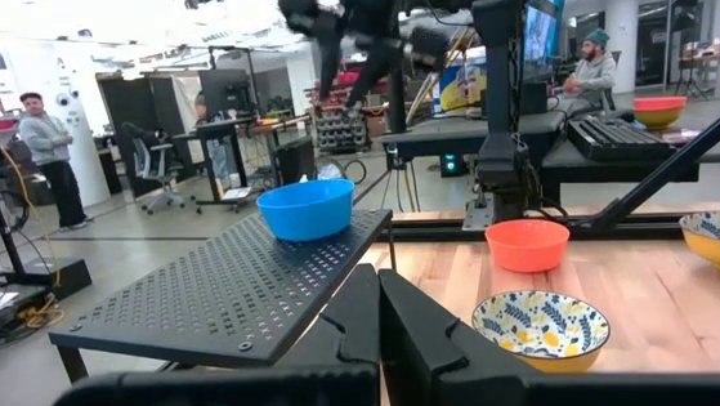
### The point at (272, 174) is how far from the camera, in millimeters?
The point at (272, 174) lies at roughly 3791 millimeters from the camera.

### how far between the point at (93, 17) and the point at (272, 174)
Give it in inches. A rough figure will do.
A string stretched from the point at (93, 17) to the point at (272, 174) would measure 100 inches.

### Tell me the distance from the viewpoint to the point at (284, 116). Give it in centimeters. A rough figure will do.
From the lens, the point at (284, 116) is about 396 centimeters away.

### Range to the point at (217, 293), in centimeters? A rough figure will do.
From the lens, the point at (217, 293) is about 38 centimeters away.

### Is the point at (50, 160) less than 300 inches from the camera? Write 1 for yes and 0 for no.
1

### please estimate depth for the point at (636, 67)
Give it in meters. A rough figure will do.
Seen from the camera, the point at (636, 67) lies at a depth of 3.98 meters.

